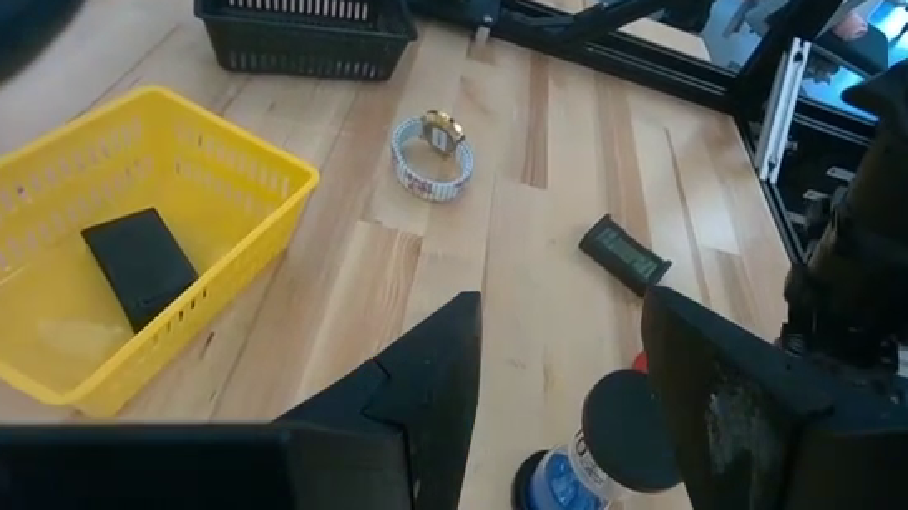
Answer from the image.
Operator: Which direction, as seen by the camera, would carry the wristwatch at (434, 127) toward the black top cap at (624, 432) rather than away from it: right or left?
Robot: right
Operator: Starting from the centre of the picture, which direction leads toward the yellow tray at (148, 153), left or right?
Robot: left
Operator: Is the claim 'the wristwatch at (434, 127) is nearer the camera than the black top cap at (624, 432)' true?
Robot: no
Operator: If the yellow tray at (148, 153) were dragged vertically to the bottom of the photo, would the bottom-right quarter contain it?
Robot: no
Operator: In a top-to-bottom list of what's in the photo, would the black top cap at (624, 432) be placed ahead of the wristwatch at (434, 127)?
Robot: no
